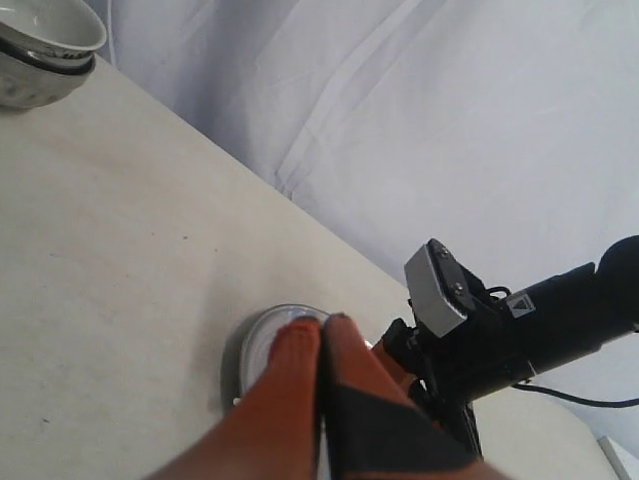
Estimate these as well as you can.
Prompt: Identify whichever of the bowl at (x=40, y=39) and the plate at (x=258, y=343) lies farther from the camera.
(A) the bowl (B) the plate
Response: B

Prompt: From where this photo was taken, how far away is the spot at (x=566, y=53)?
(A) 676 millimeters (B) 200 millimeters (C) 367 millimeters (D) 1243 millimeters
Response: A

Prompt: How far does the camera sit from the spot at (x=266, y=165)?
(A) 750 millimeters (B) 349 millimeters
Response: A

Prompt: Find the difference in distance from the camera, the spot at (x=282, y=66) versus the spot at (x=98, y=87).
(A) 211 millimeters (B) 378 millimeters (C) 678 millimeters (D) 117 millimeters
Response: D

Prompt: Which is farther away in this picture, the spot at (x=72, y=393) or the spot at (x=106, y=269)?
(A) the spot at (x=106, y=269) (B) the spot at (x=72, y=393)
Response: A

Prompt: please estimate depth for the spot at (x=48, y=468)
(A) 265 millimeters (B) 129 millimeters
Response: A

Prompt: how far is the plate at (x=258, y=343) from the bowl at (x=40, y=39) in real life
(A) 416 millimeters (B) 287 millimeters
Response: B

